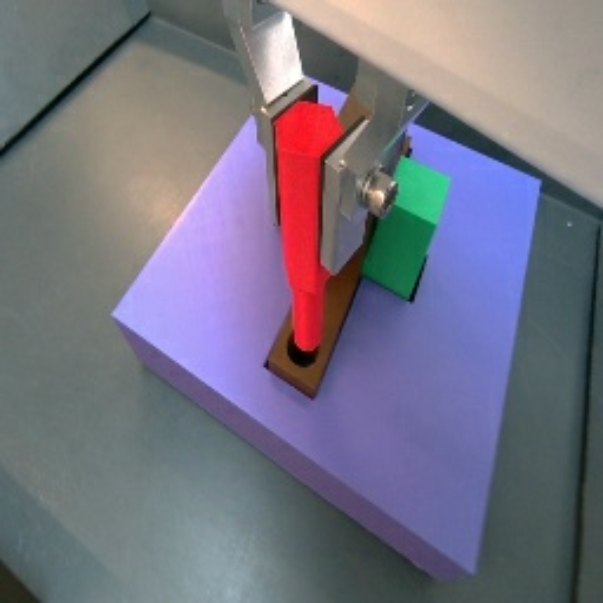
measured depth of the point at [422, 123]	37.6 cm
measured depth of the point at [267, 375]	21.5 cm
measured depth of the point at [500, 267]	25.0 cm
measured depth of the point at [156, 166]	35.8 cm
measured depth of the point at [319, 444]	20.0 cm
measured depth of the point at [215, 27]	42.7 cm
